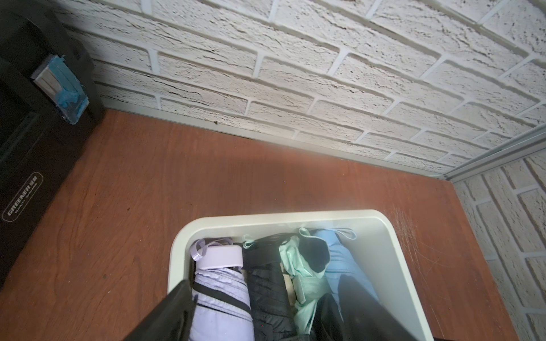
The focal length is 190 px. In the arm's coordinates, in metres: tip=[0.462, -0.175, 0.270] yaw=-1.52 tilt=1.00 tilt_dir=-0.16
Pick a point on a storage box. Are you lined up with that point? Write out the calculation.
Storage box: pixel (376, 250)
Where the gripper would land if lowered straight down: (230, 284)
Offset right in the image ≈ 0.216 m
Offset up in the image ≈ 0.042 m
Image right, in the arm's axes = (cos(yaw), sin(yaw)) = (cos(-1.52), sin(-1.52)) = (0.051, -0.999)
Image up, in the arm's axes = (-sin(yaw), cos(yaw)) = (0.999, 0.051)
Move = offset right × image right + offset up × image up = 0.216 × (0.051, -0.999) + 0.042 × (0.999, 0.051) = (0.053, -0.214) m
New position = tip + move = (0.462, -0.175) + (0.053, -0.214) = (0.515, -0.389) m
Distance to move = √(0.053² + (-0.214)²) = 0.220 m
Lined up (within 0.02 m)? 0.220 ≥ 0.02, so no
